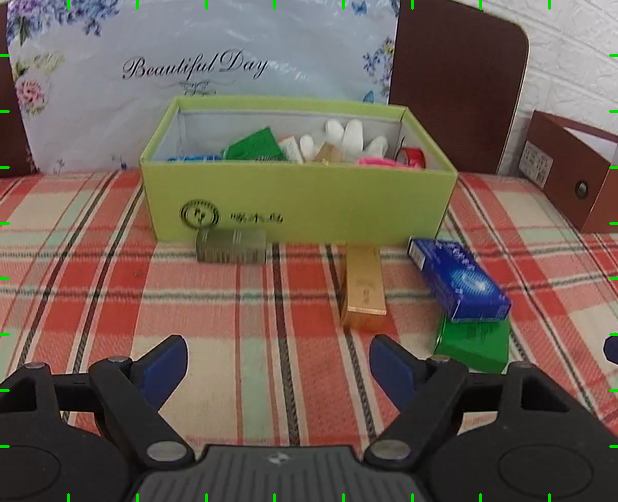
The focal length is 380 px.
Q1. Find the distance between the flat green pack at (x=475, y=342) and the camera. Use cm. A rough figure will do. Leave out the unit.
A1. 27

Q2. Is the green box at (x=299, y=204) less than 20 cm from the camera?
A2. No

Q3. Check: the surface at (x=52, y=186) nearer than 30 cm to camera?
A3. No

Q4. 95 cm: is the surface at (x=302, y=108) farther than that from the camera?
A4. No

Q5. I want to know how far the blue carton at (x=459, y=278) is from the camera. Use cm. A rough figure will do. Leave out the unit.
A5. 30

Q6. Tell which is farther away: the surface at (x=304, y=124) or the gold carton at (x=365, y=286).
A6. surface at (x=304, y=124)

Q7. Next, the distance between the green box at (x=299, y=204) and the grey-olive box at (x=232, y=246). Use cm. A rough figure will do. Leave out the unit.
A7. 7

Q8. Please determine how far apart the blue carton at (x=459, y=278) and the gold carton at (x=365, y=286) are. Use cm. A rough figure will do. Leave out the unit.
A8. 8

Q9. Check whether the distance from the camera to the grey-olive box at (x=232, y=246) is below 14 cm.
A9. No

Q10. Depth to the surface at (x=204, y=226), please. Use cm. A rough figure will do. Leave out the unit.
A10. 33

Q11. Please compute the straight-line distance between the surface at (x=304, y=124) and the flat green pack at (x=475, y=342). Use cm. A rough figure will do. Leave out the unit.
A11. 30

